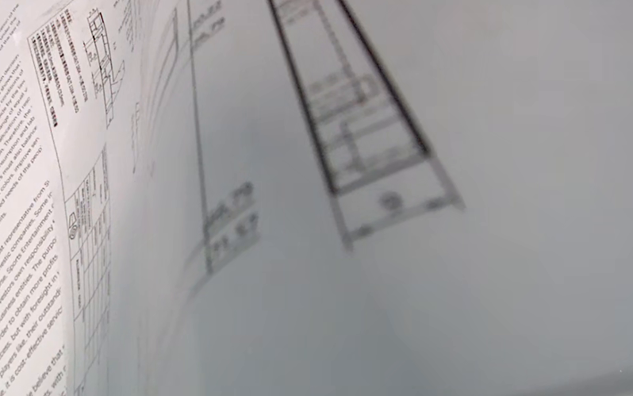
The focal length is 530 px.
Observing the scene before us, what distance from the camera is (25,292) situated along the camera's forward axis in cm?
22.0

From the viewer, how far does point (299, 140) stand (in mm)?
78

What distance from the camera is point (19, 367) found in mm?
209

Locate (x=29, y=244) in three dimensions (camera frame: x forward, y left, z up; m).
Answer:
(0.227, 0.133, -0.023)

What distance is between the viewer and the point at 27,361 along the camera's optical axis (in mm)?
209

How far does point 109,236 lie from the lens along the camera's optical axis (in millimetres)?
209

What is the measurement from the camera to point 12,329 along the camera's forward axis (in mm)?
216

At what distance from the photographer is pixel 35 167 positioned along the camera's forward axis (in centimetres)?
24.1

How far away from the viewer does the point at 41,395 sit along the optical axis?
0.666 ft

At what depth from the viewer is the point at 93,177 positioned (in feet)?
0.740
